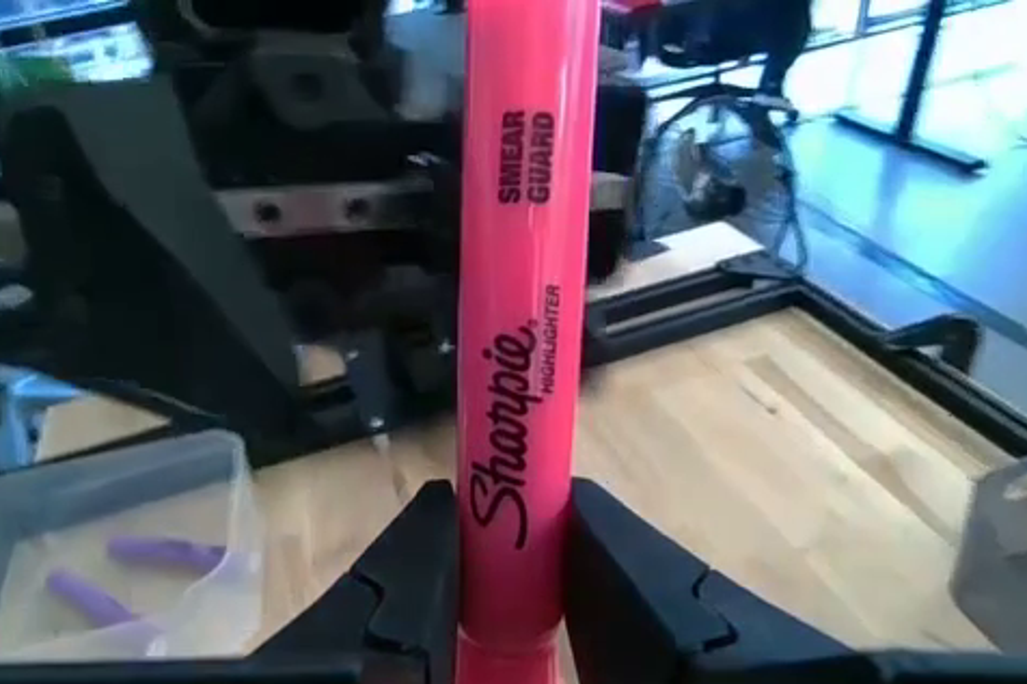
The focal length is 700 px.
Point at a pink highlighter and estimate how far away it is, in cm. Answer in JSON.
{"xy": [531, 39], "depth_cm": 8.2}
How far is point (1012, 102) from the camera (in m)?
3.157
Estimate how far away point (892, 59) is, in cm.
367.3
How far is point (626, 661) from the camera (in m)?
0.071
